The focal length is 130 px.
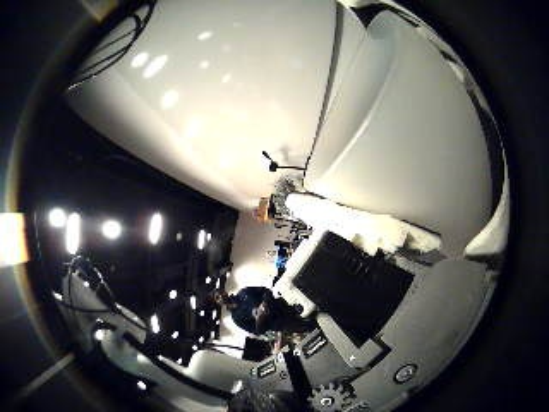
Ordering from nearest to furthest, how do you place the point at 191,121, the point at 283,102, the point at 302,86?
the point at 302,86 → the point at 283,102 → the point at 191,121

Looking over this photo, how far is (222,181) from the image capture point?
7.583ft

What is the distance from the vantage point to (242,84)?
1.819 feet

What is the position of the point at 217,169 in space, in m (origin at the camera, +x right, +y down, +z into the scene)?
(-0.871, -0.508, 1.837)

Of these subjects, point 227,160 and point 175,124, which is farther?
point 227,160

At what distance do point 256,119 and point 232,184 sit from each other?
67.89 inches

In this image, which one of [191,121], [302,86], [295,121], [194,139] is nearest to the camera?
[302,86]

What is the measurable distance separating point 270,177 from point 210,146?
0.843m

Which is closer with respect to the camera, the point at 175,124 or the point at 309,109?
the point at 309,109

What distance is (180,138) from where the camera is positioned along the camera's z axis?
45.57 inches

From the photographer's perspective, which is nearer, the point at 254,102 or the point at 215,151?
the point at 254,102

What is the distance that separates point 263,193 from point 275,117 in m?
1.799

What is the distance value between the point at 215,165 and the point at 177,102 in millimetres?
1073

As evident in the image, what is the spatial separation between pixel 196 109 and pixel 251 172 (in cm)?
104.4

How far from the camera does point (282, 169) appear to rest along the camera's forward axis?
1439 millimetres

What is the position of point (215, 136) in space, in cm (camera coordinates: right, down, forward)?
(-55.8, -61.9, 107.8)

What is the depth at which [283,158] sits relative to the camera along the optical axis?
1241 millimetres

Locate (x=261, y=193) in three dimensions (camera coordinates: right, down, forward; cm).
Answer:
(-26.7, -19.3, 254.1)

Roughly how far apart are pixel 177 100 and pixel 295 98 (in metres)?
0.853

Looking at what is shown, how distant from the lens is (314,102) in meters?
0.591

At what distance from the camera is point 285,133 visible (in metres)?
0.896

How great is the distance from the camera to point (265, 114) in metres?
0.756

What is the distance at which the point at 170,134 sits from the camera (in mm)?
1099
